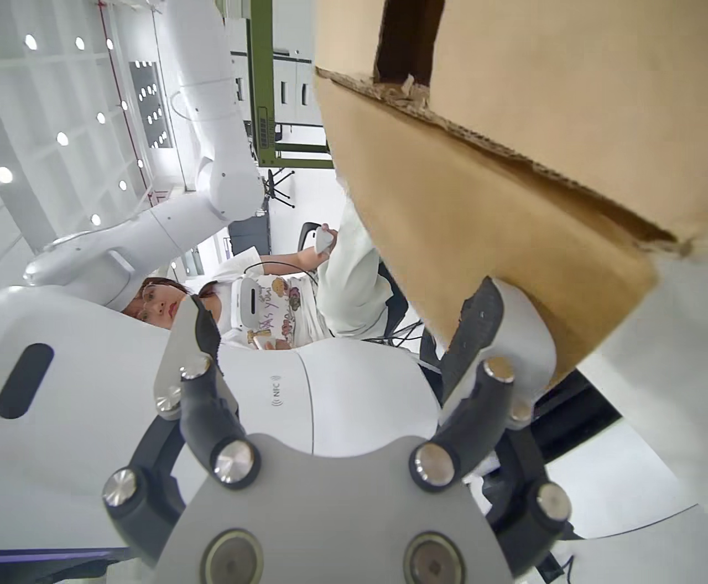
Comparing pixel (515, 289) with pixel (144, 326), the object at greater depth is pixel (144, 326).
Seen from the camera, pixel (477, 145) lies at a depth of 4 in.
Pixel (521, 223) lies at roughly 3 in from the camera.
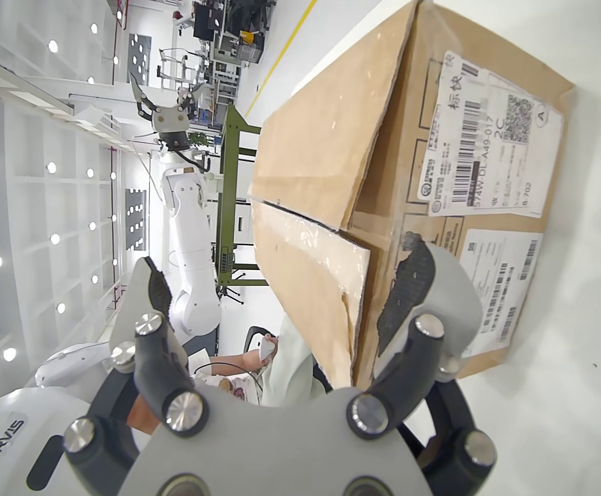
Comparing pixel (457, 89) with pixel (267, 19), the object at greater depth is pixel (267, 19).
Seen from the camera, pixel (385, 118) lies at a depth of 5 in.
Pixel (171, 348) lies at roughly 3 in from the camera.
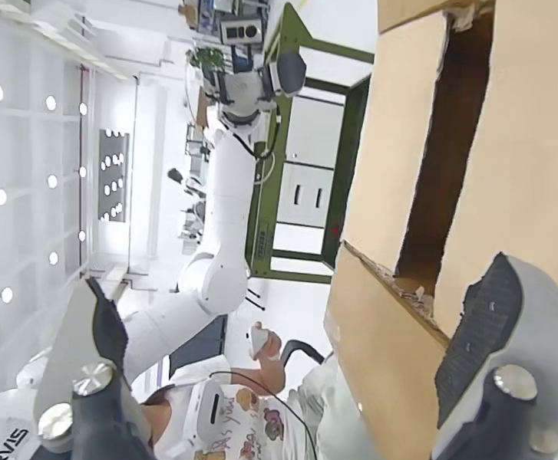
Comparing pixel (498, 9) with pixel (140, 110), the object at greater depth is pixel (140, 110).
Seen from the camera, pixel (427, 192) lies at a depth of 13 in.
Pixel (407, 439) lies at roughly 10 in from the camera.
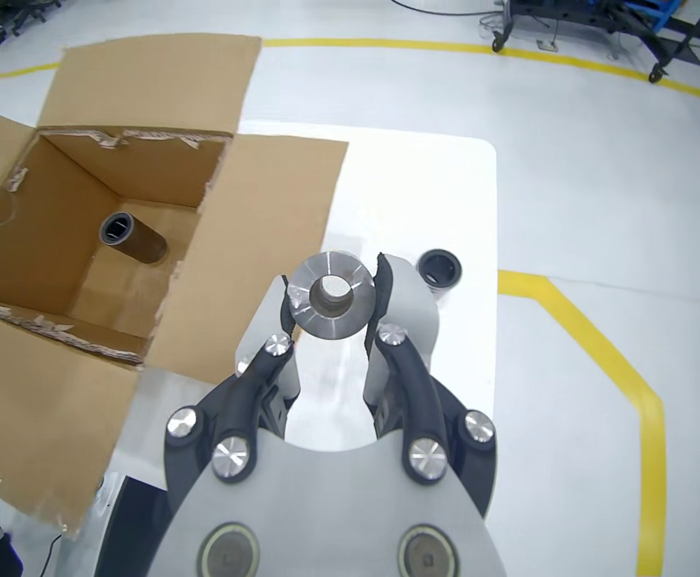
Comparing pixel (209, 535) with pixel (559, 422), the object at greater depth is pixel (559, 422).
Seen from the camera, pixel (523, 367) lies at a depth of 33 in.
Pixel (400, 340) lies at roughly 3 in from the camera.
